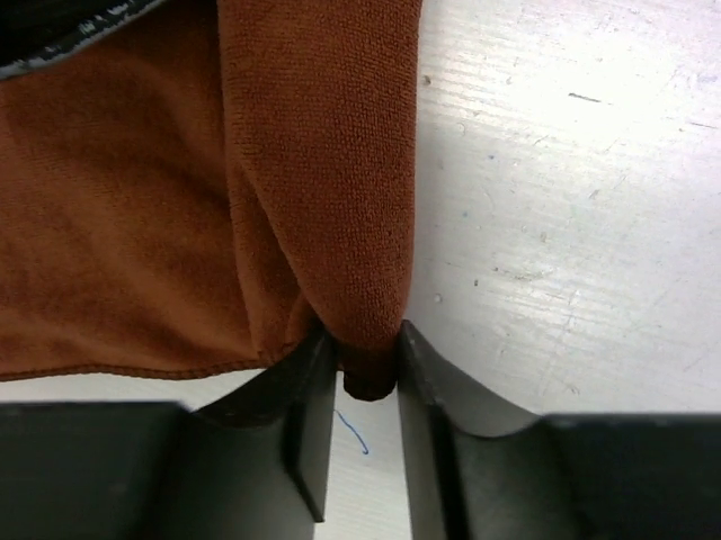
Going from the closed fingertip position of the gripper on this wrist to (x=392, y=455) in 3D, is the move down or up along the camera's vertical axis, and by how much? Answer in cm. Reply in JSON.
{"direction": "down", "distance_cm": 5.4}

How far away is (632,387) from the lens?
0.510 ft

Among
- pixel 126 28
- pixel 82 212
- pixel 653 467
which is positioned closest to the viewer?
pixel 653 467

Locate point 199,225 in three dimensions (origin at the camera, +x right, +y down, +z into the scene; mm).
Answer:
(-62, -19, 163)

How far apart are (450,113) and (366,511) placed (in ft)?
0.53

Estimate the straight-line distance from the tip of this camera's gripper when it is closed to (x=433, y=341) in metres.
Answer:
0.03

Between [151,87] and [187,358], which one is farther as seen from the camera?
[187,358]

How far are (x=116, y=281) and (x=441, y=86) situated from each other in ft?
0.47

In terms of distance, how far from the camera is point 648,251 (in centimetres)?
14.2

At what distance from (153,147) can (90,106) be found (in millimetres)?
25

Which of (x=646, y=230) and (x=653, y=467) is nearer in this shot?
(x=653, y=467)

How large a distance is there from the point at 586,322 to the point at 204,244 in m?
0.14

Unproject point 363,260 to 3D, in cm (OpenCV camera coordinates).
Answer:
(-0.2, -0.5, 13.2)

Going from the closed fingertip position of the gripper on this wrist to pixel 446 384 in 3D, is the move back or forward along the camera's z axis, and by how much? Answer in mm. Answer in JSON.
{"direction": "back", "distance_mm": 59}

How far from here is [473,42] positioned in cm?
13.3

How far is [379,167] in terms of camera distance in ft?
0.43

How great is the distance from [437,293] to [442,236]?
2.0cm

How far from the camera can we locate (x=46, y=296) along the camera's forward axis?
179mm

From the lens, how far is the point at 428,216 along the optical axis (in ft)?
0.49

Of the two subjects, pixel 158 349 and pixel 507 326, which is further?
pixel 158 349

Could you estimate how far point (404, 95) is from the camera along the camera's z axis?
0.13m

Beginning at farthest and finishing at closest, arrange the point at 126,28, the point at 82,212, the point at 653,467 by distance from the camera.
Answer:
the point at 82,212, the point at 126,28, the point at 653,467

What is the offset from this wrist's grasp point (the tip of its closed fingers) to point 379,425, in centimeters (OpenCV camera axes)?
(0.5, 4.1, 2.6)

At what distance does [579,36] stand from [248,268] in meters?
0.13

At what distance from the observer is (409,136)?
13.3 centimetres

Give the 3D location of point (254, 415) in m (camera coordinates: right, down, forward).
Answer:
(-0.019, 0.022, 0.072)

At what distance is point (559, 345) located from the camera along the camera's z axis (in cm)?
15.6
